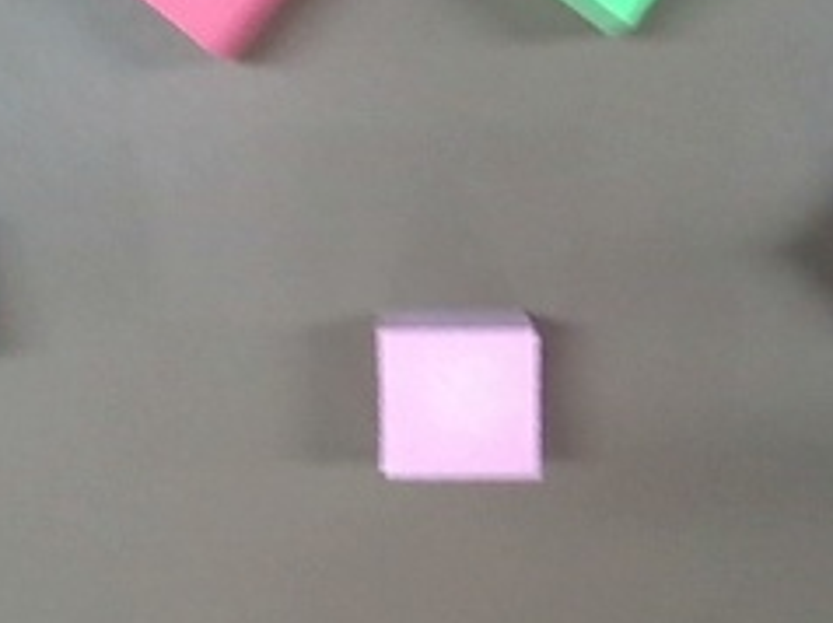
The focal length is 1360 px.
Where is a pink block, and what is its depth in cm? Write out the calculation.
Position in the image: (460, 393)
Endpoints: (376, 397), (547, 397)
Size in pixels = 547 - 376 = 171 px
Actual size: about 6.9 cm
Distance from the camera = focal length * actual size / size in pixels = 1360 * 6.9 / 171 = 54.9 cm
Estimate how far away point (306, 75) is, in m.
0.582
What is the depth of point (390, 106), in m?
0.583
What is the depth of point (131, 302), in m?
0.602
